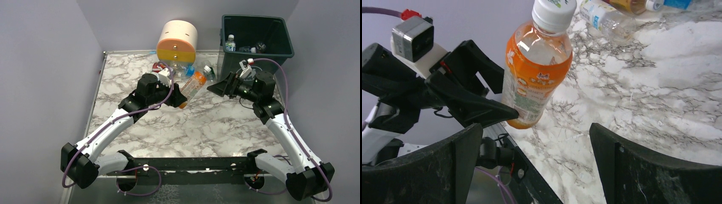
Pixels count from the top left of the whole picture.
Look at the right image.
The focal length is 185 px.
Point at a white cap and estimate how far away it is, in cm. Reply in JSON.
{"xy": [553, 13], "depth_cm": 13.1}
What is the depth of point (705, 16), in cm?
33.2
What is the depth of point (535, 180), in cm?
54.9
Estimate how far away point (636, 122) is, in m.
0.37
